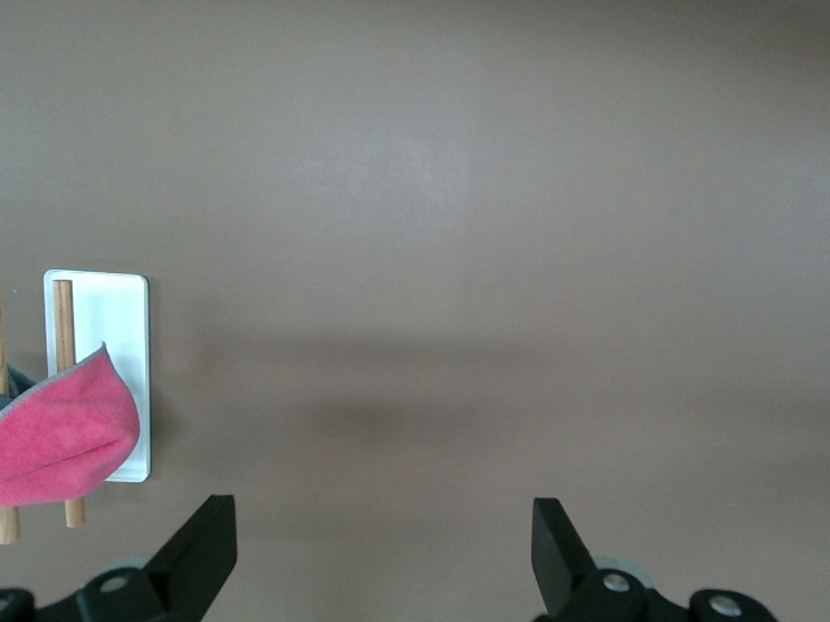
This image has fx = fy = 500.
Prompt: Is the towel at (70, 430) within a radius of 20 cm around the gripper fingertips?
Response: Nope.

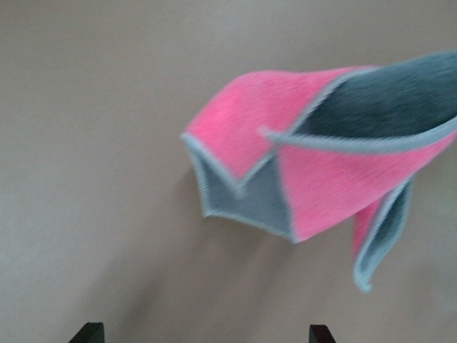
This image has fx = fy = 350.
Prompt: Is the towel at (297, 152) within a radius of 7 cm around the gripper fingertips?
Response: Nope.

